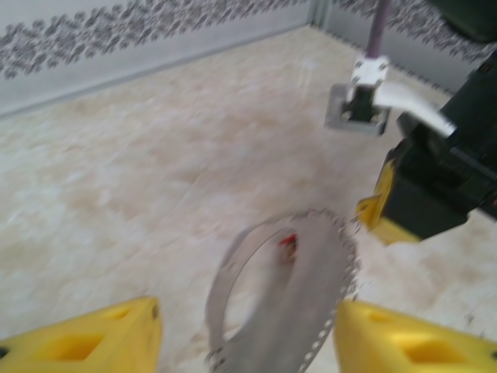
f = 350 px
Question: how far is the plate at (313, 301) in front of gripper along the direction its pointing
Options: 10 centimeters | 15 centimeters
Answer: 15 centimeters

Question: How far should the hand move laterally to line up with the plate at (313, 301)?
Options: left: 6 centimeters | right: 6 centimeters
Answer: right: 6 centimeters

